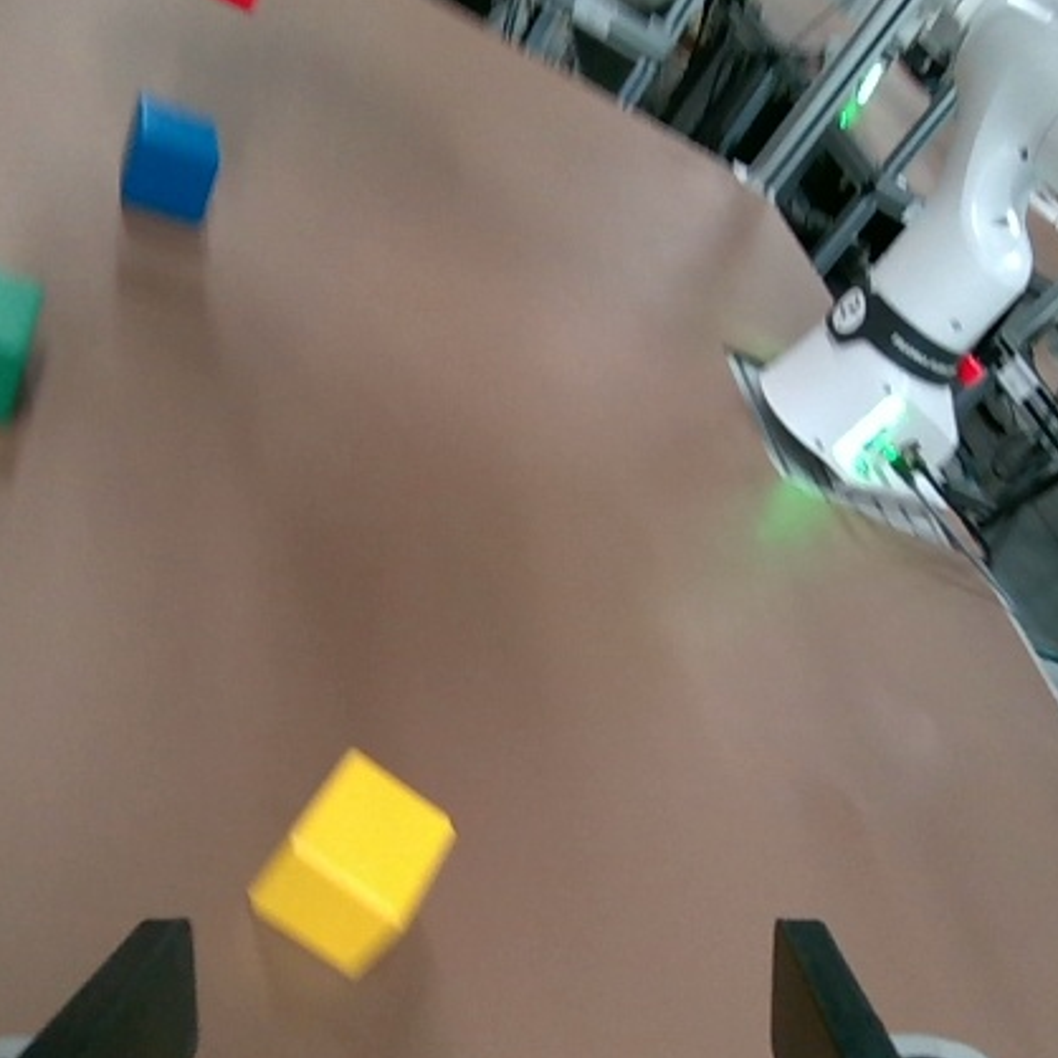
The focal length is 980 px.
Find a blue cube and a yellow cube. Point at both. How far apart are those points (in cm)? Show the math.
Blue cube: pixel (168, 158), depth ≈ 59.9 cm
Yellow cube: pixel (355, 861), depth ≈ 35.6 cm
Difference in the image plane ≈ 39.4 cm
Depth difference = 59.9 - 35.6 = 24.3 cm
Straight-line distance = sqrt(difference in the image plane^2 + depth difference^2) = sqrt(39.4^2 + 24.3^2) = 46.3 cm
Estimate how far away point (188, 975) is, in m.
0.147
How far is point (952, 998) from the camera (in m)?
0.544
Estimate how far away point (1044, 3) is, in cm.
74.6
